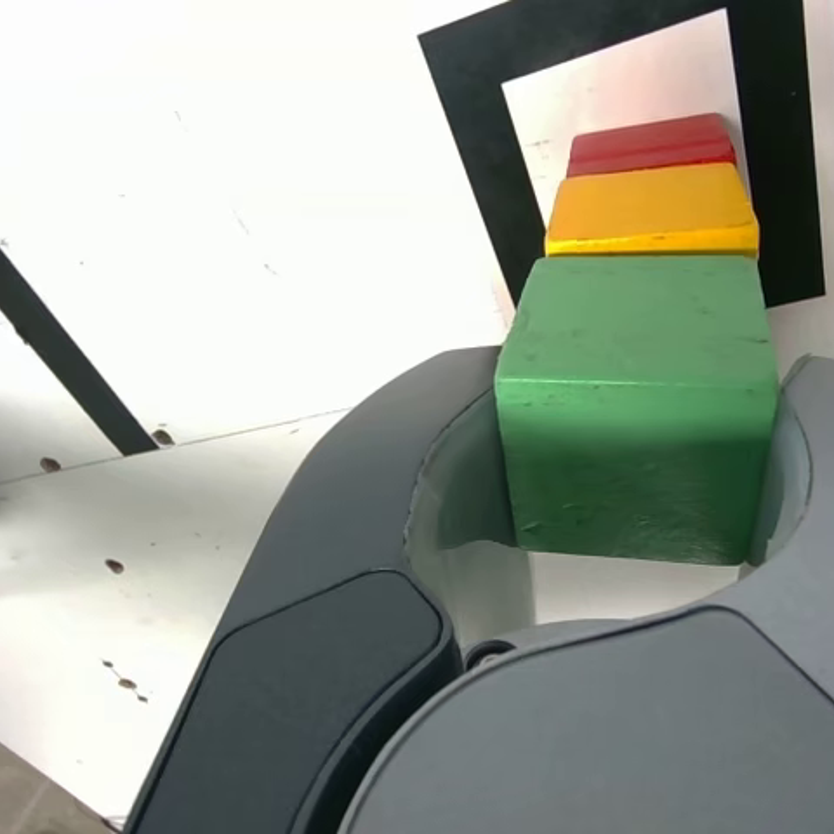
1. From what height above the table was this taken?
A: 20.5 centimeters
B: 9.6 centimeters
A
